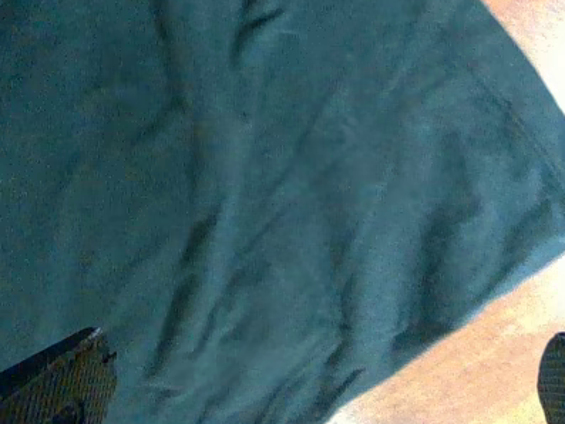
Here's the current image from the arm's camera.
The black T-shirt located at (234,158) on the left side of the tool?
yes

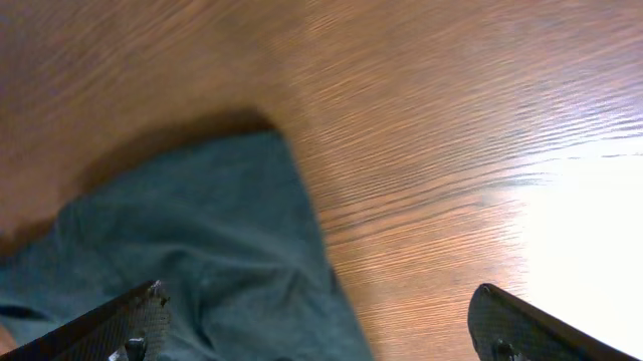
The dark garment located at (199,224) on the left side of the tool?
yes

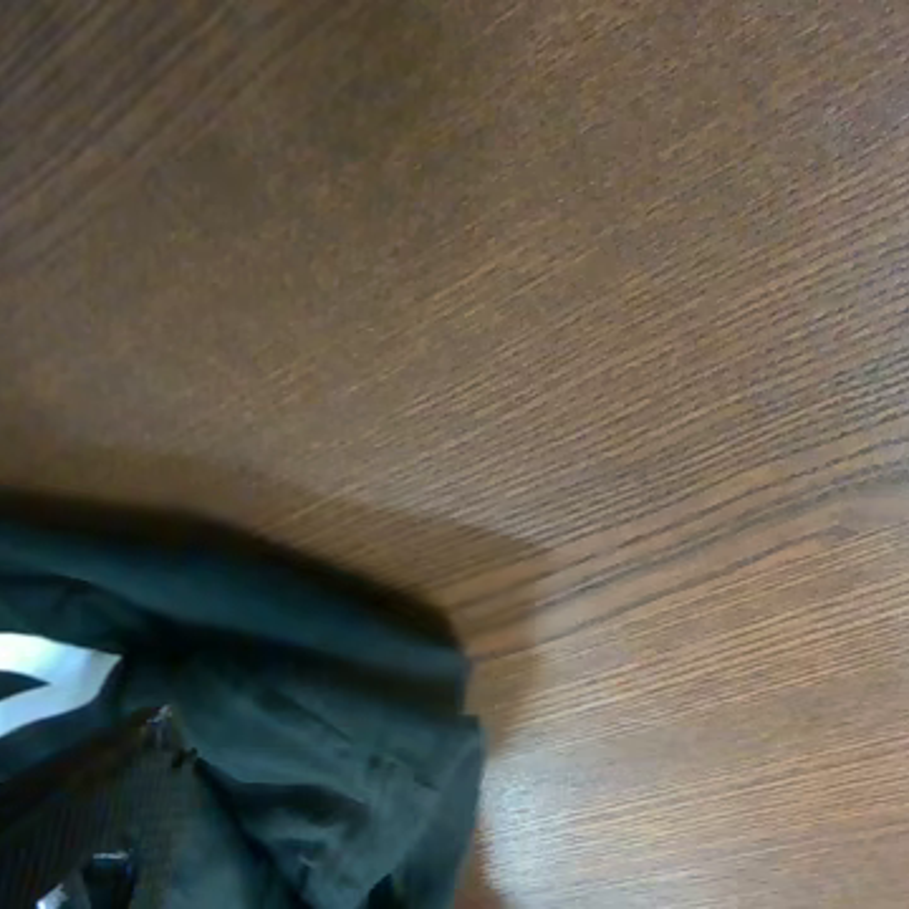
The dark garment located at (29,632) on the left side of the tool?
yes

